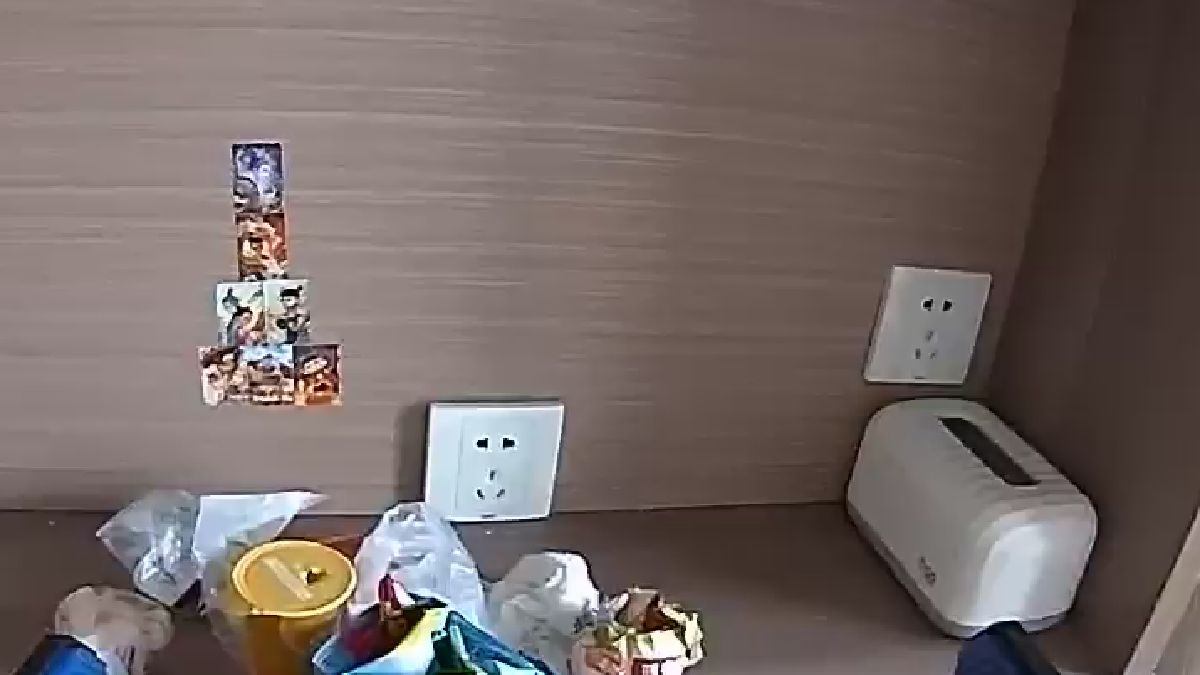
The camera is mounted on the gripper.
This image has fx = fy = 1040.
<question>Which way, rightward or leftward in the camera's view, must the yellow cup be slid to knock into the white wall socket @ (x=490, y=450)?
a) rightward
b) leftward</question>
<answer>a</answer>
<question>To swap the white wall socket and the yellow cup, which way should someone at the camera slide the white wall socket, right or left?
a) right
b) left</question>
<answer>b</answer>
